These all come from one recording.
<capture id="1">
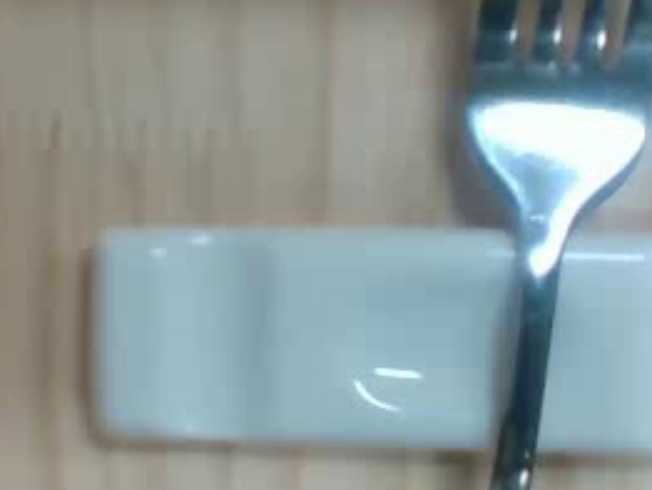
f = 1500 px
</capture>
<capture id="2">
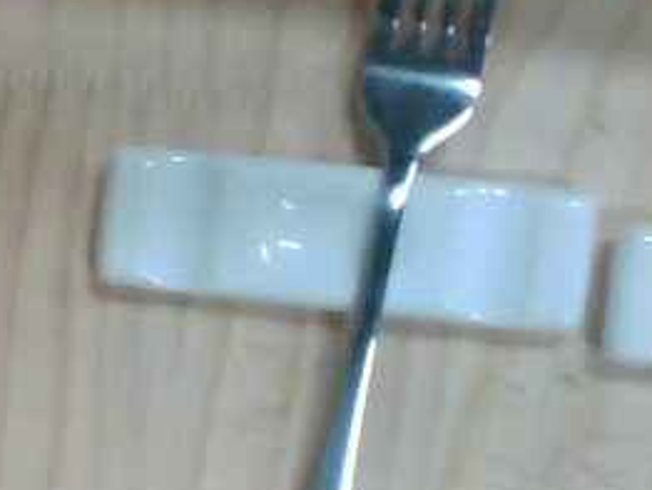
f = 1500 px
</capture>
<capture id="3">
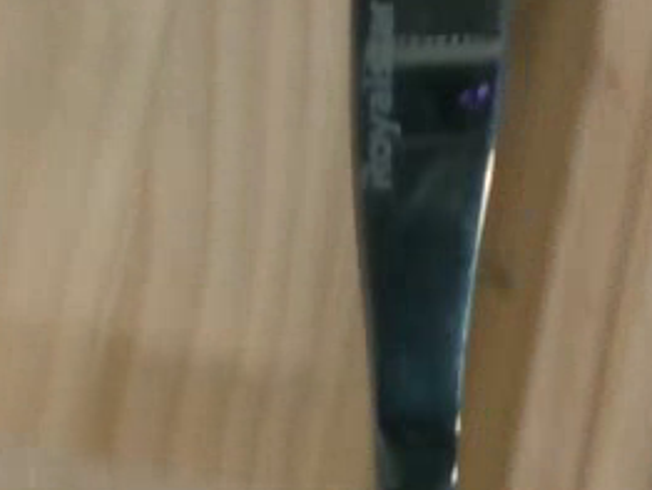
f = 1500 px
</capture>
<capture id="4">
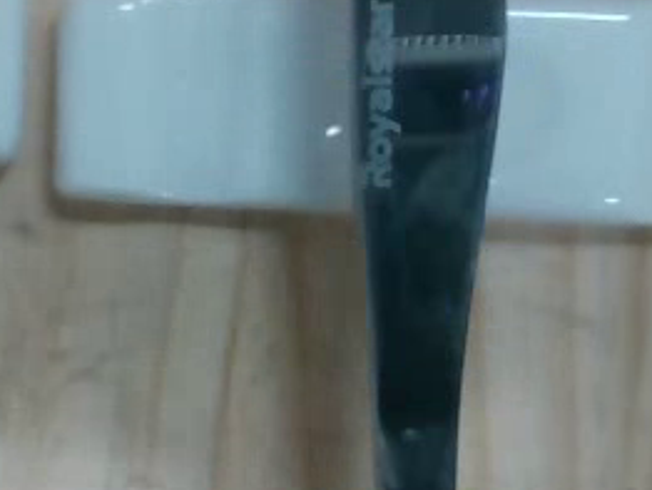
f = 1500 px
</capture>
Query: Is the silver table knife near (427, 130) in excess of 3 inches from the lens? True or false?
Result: True.
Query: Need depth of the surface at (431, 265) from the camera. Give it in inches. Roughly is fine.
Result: Around 7 inches.
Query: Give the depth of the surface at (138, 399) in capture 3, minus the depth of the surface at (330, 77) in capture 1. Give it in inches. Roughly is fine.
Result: 7 inches.
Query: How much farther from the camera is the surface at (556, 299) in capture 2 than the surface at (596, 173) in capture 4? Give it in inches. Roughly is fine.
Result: 5 inches.
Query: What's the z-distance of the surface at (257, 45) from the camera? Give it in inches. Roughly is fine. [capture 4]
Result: Around 9 inches.
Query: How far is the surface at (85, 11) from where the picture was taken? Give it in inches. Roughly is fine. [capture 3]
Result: Around 17 inches.
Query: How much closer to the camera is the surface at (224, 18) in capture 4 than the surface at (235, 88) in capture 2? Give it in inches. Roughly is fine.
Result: 6 inches.
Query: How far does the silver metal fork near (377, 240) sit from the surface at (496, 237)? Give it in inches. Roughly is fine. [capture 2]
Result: Around 1 inch.
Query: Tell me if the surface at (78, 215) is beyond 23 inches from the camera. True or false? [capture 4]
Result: False.
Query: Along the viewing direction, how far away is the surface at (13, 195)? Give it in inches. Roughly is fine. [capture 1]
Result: Around 10 inches.
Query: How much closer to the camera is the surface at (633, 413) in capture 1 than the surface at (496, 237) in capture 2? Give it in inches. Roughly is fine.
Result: 5 inches.
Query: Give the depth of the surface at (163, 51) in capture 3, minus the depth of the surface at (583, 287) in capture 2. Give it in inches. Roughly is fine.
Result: 3 inches.
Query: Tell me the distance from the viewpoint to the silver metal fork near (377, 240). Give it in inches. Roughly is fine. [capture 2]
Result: Around 14 inches.
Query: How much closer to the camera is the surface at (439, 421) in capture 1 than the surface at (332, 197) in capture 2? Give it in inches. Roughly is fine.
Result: 5 inches.
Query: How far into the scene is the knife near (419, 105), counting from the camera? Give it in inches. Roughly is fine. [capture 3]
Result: Around 7 inches.
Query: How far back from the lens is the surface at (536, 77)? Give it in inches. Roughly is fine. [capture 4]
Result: Around 9 inches.
